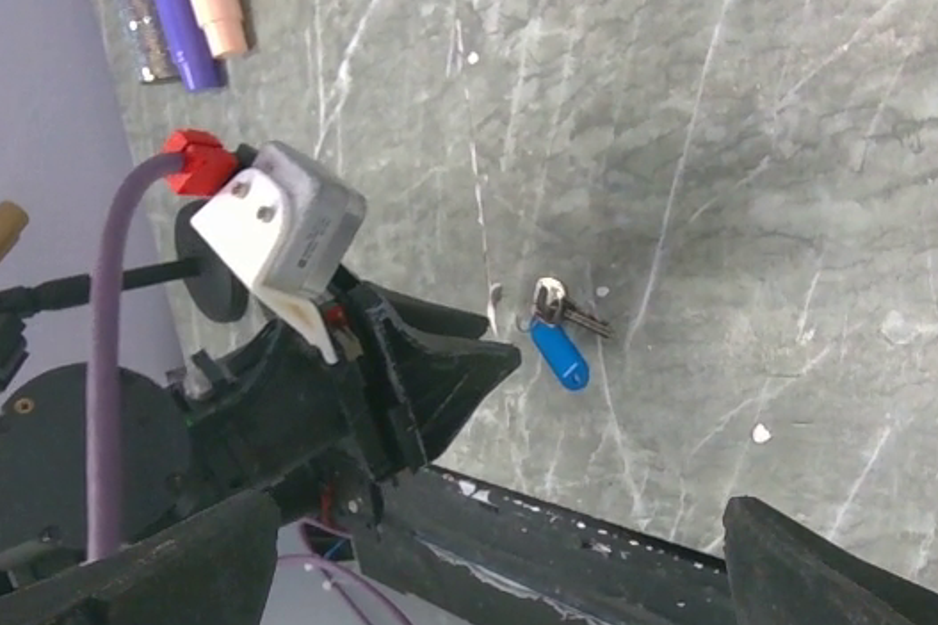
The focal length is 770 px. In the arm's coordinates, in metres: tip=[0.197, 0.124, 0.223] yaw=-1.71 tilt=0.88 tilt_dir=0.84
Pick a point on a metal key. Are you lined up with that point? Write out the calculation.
Metal key: pixel (557, 310)
Where the gripper would land if lowered vertically: (921, 287)
Error right in the picture ≈ -0.179 m
Error up in the picture ≈ -0.047 m
Picture right, in the arm's axes = (cos(yaw), sin(yaw)) = (cos(-1.71), sin(-1.71)) = (-0.139, -0.990)
Picture up, in the arm's axes = (-sin(yaw), cos(yaw)) = (0.990, -0.139)
Move = error right × picture right + error up × picture up = -0.179 × (-0.139, -0.990) + (-0.047) × (0.990, -0.139) = (-0.022, 0.184) m
Target = tip + move = (0.197, 0.124) + (-0.022, 0.184) = (0.175, 0.308) m
Length of the move = √((-0.022)² + 0.184²) = 0.185 m
Lined up (within 0.02 m)? 0.185 ≥ 0.02, so no
